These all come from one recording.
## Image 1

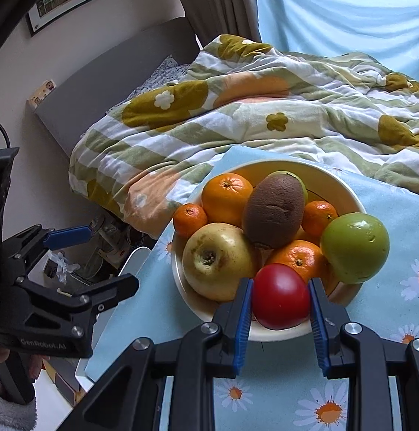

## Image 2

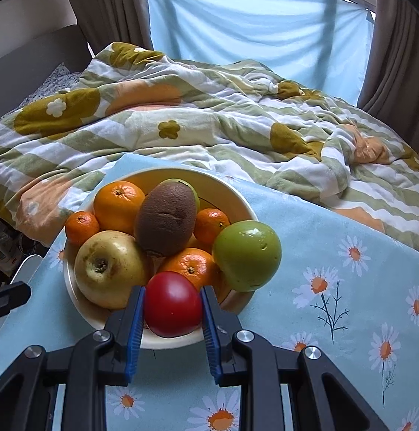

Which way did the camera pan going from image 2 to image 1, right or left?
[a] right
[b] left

b

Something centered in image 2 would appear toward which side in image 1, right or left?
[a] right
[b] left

a

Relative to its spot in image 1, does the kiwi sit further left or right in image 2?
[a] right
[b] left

b

